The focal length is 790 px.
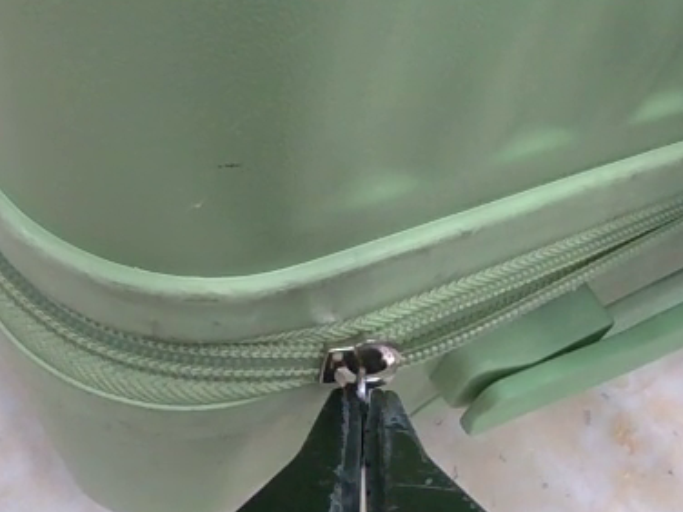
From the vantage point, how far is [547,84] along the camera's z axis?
11.6cm

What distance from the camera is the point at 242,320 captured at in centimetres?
12.1

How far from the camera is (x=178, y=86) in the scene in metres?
0.087

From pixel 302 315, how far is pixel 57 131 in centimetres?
4.8

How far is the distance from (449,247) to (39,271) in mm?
65

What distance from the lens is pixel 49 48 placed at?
8.5 cm

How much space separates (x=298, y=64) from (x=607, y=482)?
23.5 centimetres

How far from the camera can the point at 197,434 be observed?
143 millimetres

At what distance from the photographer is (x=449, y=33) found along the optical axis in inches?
3.78

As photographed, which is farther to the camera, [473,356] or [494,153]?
[473,356]

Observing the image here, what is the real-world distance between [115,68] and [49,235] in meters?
0.037

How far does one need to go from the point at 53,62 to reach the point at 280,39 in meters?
0.025

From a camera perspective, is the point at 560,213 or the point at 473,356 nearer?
the point at 560,213

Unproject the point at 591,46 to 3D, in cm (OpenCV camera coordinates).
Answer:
(3.6, -3.0, 11.4)

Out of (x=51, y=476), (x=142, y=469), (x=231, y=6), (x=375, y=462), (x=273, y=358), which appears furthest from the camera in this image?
(x=51, y=476)

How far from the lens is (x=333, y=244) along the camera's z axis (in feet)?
0.392

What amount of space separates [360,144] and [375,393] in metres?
0.052

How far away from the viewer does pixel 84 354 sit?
12.9cm

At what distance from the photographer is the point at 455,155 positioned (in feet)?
0.387

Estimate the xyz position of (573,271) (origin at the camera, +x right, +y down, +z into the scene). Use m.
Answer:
(0.049, 0.003, 0.163)

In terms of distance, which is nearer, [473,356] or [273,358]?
[273,358]

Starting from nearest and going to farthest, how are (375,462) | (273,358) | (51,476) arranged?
(375,462) → (273,358) → (51,476)

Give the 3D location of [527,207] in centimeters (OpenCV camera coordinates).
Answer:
(3.2, -0.8, 13.7)
